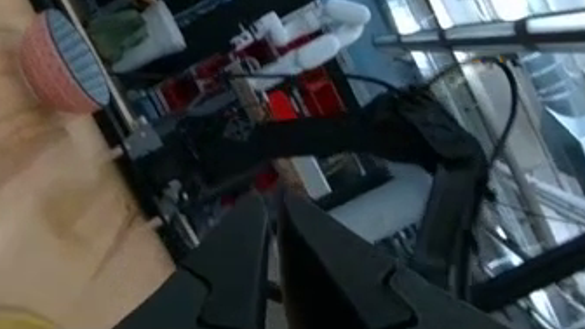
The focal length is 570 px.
(1) Given point (73,298) and point (93,185), return the one farther from the camera.
Solution: point (93,185)
(2) Please tell me whether point (173,25) or point (432,42) is farther from the camera.
Solution: point (432,42)
(3) Using depth, how far is point (432,42) from point (93,185)? In cm, please. Say it as you would aloud.
Solution: three hundred seventy centimetres
(4) Give me the depth of point (183,16). In cm, please. Say it as you would aloud.
Solution: three hundred eighty-seven centimetres
(5) How far from the camera would you say point (147,53) is? In cm, please. Say it as you would aloud.
Solution: three hundred forty-two centimetres
(6) What's the distance from my viewpoint to point (530,209)? In cm, please. Say it as you would aloud.
Solution: four hundred sixty-eight centimetres
